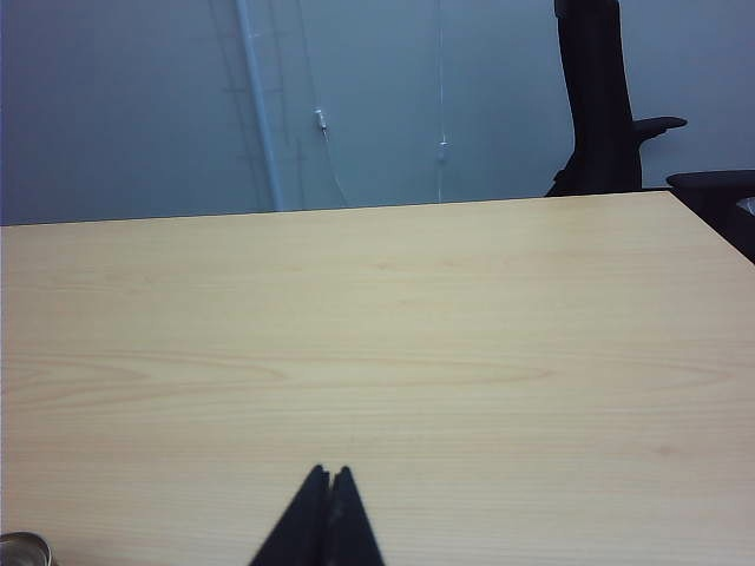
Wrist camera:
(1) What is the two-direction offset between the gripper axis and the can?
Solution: 15.4 centimeters left and 14.7 centimeters down.
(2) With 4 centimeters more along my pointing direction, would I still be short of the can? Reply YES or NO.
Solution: YES
